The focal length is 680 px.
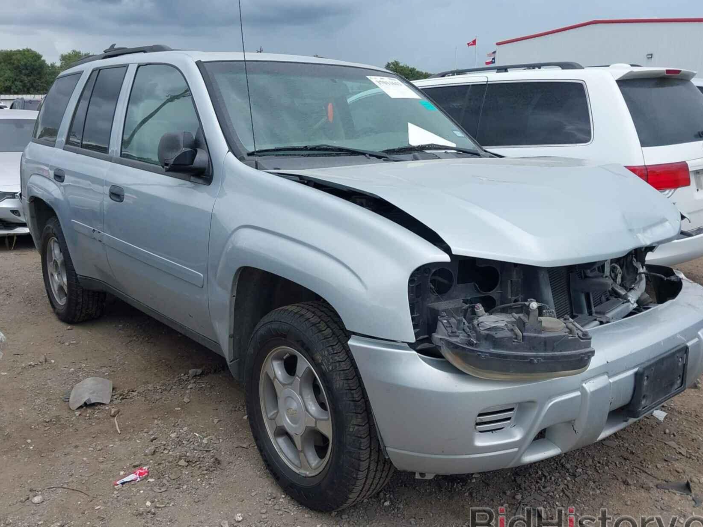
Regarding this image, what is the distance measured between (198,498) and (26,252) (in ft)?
20.8

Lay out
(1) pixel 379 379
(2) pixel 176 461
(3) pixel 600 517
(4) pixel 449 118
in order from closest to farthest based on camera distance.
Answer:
1. (1) pixel 379 379
2. (3) pixel 600 517
3. (2) pixel 176 461
4. (4) pixel 449 118

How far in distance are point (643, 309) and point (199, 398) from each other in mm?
2423

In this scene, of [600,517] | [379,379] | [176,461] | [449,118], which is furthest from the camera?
[449,118]

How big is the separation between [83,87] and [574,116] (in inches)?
141

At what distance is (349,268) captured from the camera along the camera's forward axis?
7.87 feet

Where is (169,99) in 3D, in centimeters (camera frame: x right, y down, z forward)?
(-98, -88, 367)

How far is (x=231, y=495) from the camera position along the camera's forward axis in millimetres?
2933

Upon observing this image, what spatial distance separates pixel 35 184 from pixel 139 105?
163 cm

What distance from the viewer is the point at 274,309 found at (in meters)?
3.07

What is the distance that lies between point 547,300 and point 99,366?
308 cm

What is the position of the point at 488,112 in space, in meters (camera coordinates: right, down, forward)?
(1.17, -1.28, 5.73)

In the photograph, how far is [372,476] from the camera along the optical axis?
98.9 inches

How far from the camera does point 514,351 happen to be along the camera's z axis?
7.18 ft

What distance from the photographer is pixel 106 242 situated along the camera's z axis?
4123mm

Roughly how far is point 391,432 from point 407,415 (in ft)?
0.36

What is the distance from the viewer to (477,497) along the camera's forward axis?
2.88 metres

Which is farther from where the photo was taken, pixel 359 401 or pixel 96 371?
pixel 96 371

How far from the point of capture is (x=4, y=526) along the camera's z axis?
277cm

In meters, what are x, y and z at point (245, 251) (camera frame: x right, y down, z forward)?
(-0.45, -0.05, 2.88)

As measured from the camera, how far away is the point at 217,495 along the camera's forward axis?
2.94 meters

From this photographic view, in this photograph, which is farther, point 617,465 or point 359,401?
point 617,465

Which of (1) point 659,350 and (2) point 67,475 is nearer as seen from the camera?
(1) point 659,350
